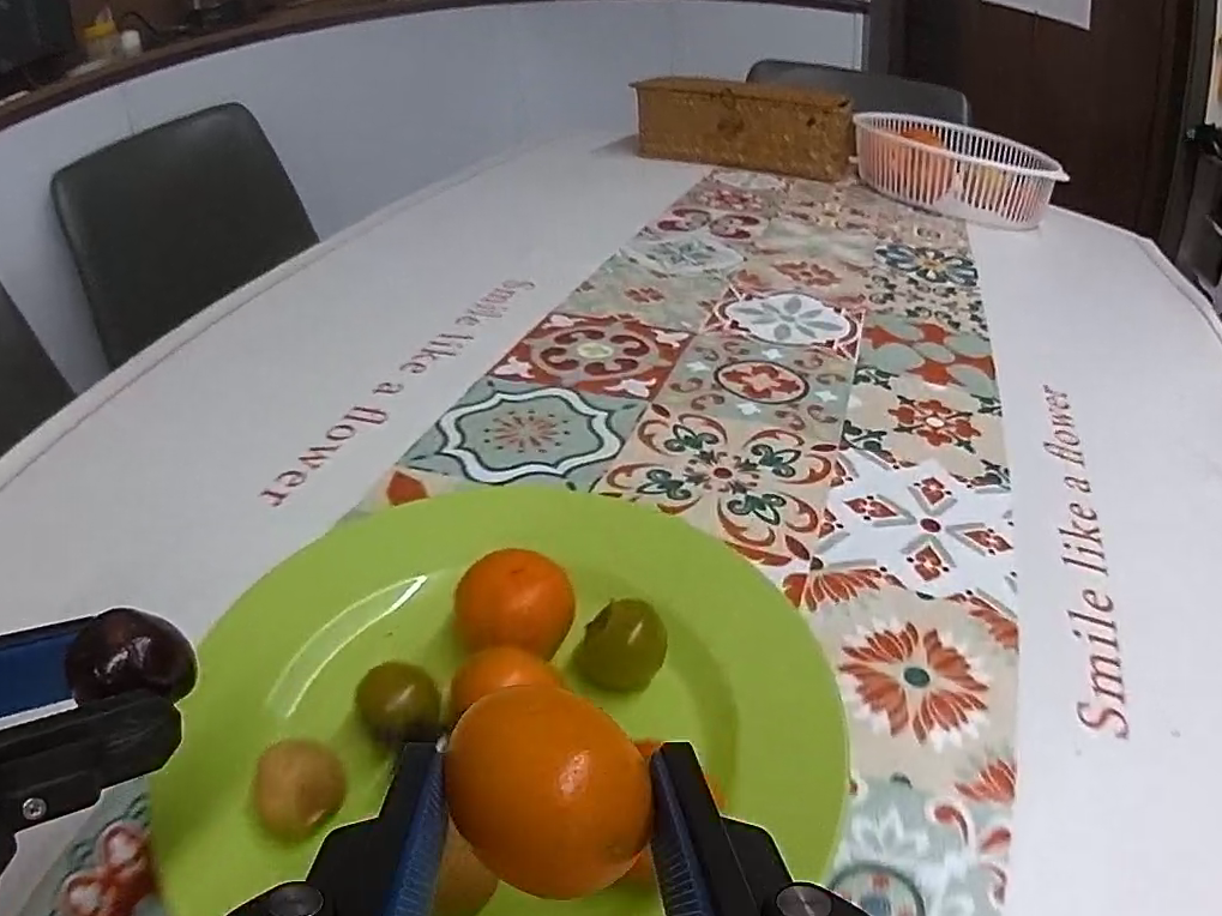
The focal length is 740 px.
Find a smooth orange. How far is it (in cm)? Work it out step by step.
Pixel: (499, 667)
Edge pixels: (450, 691), (545, 659)
Span in the image = sqrt((545 - 450)^2 + (691 - 659)^2) = 100 px
Physical span ≈ 3.0 cm
Depth = focal length * physical span / span in the image = 740 * 3.0 / 100 = 22.2 cm
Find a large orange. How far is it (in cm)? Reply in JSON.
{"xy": [546, 779], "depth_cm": 10.9}
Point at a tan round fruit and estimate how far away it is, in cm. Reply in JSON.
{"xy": [299, 790], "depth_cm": 19.7}
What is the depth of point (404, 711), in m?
0.218
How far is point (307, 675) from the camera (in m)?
0.252
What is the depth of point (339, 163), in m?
1.222
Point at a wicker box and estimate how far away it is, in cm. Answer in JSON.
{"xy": [792, 131], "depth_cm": 70.7}
